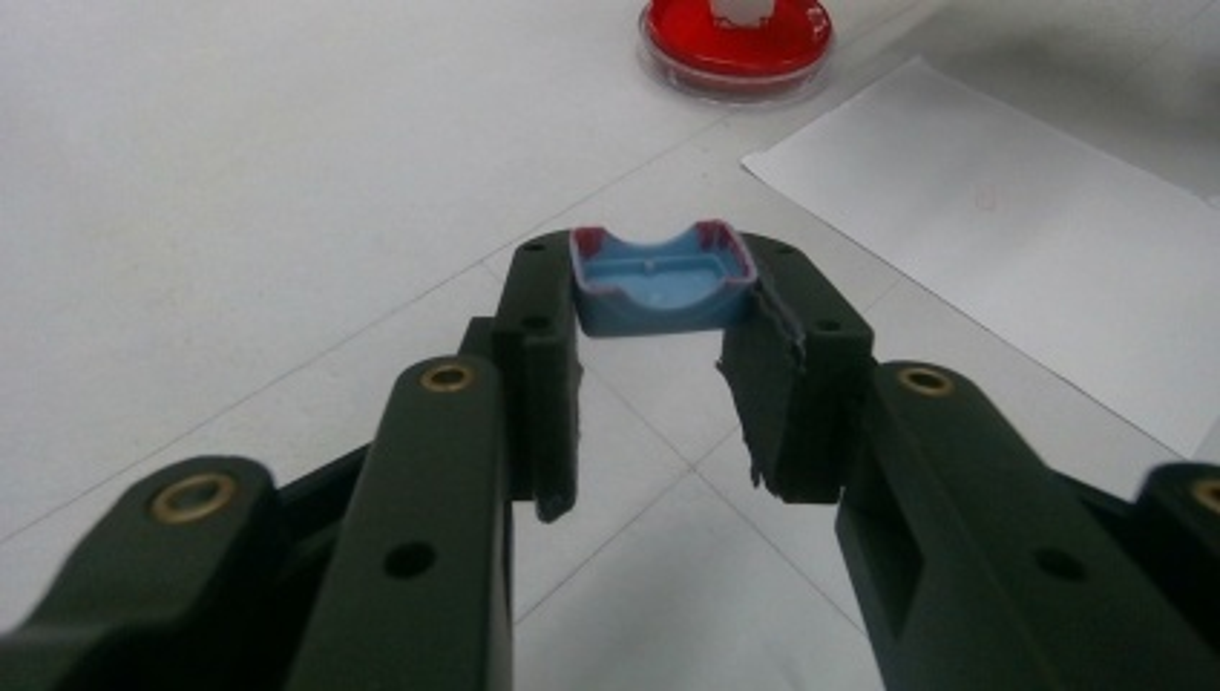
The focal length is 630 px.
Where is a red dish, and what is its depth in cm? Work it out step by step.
Location: (738, 35)
Endpoints: (651, 46), (827, 46)
Size in the image = 827 - 651 = 176 px
Physical size ≈ 7.0 cm
Depth = focal length * physical size / size in the image = 630 * 7.0 / 176 = 25.1 cm
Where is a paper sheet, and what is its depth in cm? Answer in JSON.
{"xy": [994, 228], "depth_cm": 20.8}
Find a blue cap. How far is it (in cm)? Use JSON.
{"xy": [663, 283], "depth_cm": 10.6}
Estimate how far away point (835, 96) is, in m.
0.250
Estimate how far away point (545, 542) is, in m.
0.147
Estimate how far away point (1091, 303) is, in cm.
19.0
